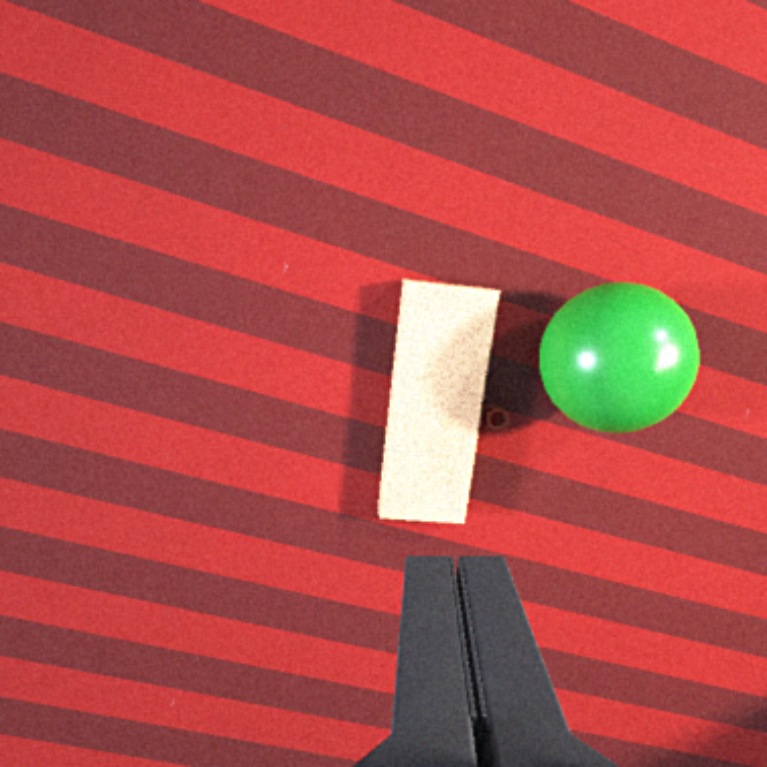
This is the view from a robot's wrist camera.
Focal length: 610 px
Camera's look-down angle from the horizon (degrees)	76 deg
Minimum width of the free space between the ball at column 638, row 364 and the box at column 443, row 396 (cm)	1.9cm
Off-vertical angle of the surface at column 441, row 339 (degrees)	90 deg
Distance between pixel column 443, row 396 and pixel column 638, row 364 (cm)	7.6cm
